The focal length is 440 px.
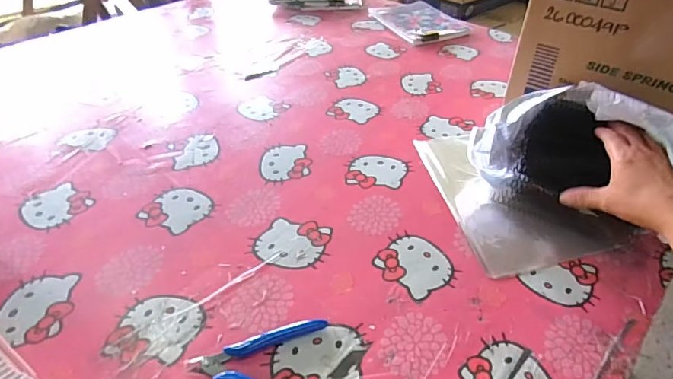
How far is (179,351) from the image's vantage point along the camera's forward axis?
0.42 meters

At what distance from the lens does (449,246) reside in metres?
0.50

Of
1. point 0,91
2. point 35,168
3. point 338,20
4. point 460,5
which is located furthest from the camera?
point 460,5

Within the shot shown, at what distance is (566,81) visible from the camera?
53.7cm

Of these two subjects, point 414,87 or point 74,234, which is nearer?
point 74,234

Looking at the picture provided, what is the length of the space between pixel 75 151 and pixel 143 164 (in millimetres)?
114

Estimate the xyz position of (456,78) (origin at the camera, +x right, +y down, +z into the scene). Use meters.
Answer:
(0.227, -0.209, 0.799)

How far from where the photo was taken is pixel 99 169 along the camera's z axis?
63.2 centimetres

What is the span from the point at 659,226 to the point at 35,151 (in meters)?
0.79

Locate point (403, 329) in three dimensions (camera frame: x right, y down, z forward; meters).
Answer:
(0.067, 0.135, 0.424)

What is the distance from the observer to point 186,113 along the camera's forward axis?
2.440ft

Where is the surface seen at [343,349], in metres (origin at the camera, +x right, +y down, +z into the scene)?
(0.008, 0.149, 0.413)

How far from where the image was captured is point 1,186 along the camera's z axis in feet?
2.02

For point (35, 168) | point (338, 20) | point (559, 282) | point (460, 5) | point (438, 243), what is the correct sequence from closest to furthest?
point (559, 282) → point (438, 243) → point (35, 168) → point (338, 20) → point (460, 5)

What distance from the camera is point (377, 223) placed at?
0.53 m

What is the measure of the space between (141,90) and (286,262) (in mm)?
497

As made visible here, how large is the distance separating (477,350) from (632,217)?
0.627ft

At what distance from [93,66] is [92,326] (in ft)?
2.05

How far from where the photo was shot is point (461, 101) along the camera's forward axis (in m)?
0.74

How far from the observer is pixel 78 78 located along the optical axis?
0.85 metres

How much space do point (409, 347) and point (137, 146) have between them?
492 millimetres

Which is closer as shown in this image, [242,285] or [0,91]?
[242,285]
